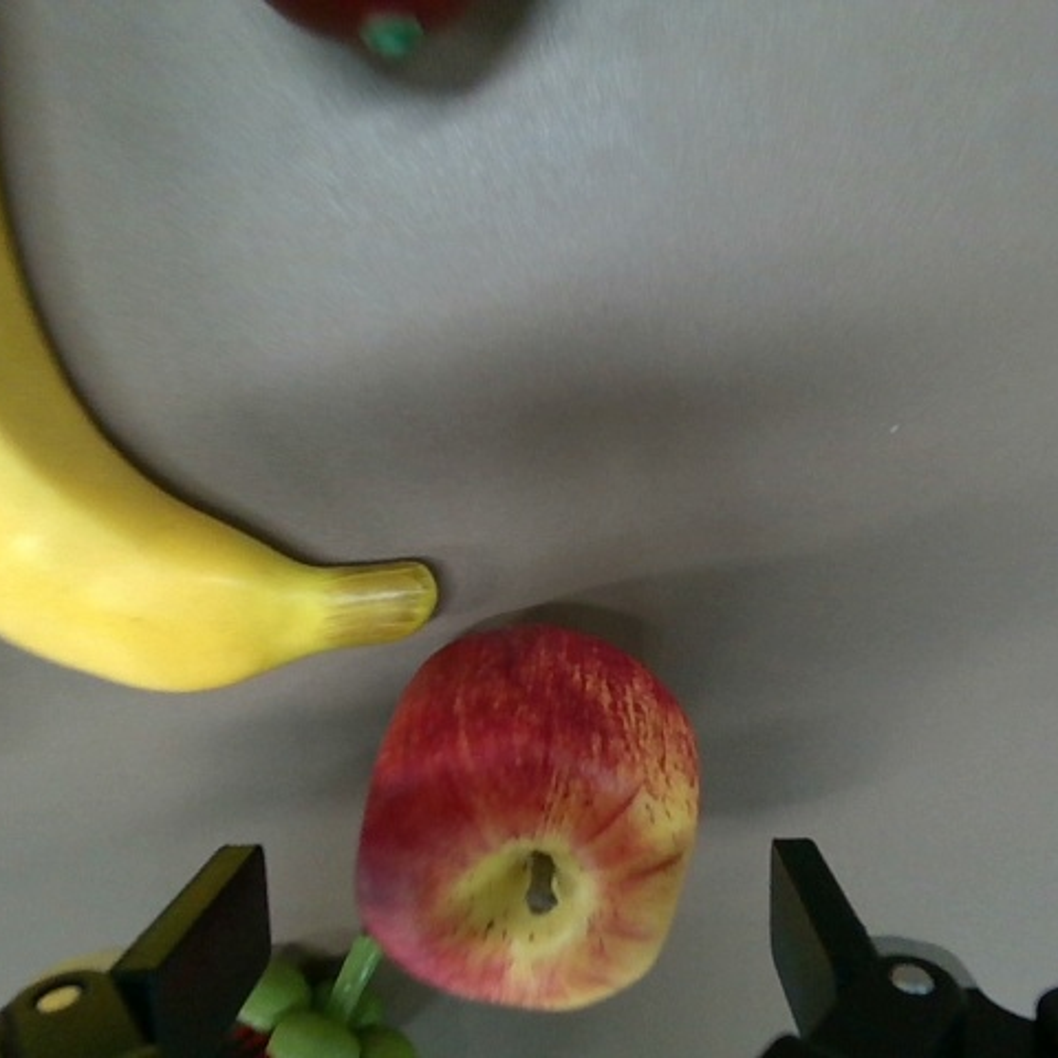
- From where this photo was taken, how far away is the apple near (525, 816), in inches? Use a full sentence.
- The depth of the apple near (525, 816) is 5.8 in.
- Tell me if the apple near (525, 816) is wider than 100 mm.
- nope
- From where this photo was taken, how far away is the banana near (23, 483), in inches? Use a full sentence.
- The range from the camera to the banana near (23, 483) is 6.1 in.
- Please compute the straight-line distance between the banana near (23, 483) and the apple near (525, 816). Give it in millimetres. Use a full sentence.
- The direct distance between the banana near (23, 483) and the apple near (525, 816) works out to 110 mm.
